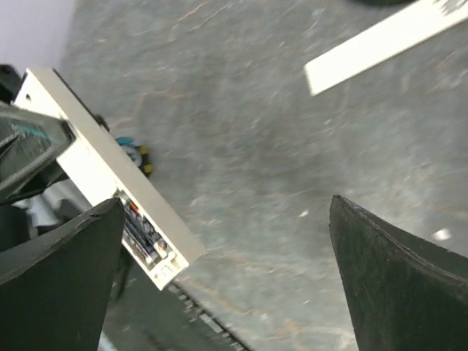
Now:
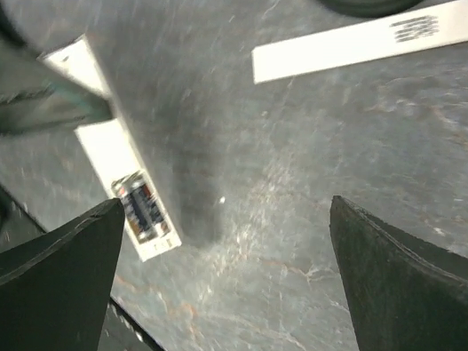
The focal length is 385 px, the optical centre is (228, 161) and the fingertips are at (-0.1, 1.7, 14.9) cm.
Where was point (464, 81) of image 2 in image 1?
out of view
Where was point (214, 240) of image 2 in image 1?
[303, 254]
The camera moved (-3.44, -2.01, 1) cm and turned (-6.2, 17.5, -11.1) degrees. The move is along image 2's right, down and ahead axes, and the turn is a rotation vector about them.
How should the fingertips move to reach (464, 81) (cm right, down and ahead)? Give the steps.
Match in image 1: out of view, so can't triangulate
Estimated depth ≈ 24.3 cm
Right of the camera = (x - centre x) × depth / focal length = (464 - 228) × 24.3 / 385 = 14.9 cm
Down from the camera = (y - centre y) × depth / focal length = (81 - 161) × 24.3 / 385 = -5.0 cm
From the fingertips = (right, down, depth) - fingertips = (14.9, -5.0, 24.3) - (-0.1, 1.7, 14.9) = (15.0, -6.7, 9.4) cm
Would the fingertips close on that exact spot? no
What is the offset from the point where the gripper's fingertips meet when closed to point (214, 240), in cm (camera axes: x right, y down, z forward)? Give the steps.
Match in image 1: (303, 254)
Lens distortion: small
With the camera's turn undone = (303, 254) rotated by (6.2, -17.5, 11.1) degrees = (170, 211)
Parallax in x = 170 - 214 = -44 px
Pixels from centre = 170 - 228 = -58 px
Depth = (focal length × move right - pixels from centre × move ahead) / parallax = (385 × (-3.44) - (-58) × 1) / (-44) = (-1324.4 - (-58)) / (-44) = -1266.4 / (-44) = 28.8 cm
Right of the camera = (x - centre x) × depth / focal length = (214 - 228) × 28.8 / 385 = -1.0 cm
Down from the camera = (y - centre y) × depth / focal length = (240 - 161) × 28.8 / 385 = 5.9 cm
From the fingertips = (right, down, depth) - fingertips = (-1.0, 5.9, 28.8) - (-0.1, 1.7, 14.9) = (-0.9, 4.2, 13.9) cm
Would the fingertips close on that exact spot? no
